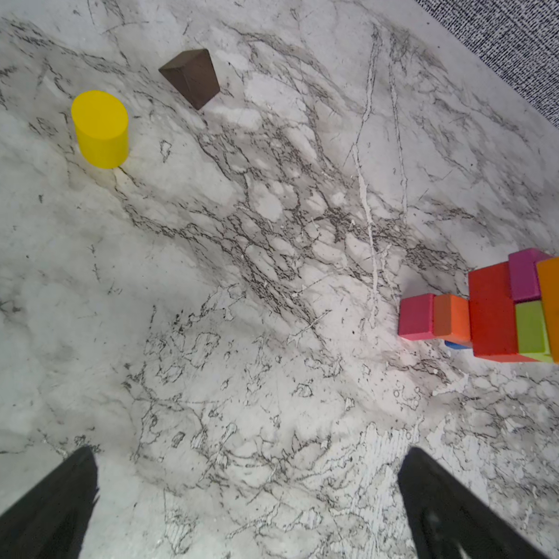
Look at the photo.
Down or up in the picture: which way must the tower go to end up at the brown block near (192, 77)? up
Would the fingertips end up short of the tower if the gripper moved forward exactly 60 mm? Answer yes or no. yes
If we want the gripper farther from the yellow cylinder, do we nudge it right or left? right
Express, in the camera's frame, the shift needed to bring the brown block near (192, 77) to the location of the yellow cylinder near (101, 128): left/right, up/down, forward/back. 43 mm to the left; 57 mm down; 47 mm back
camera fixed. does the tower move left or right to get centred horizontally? left
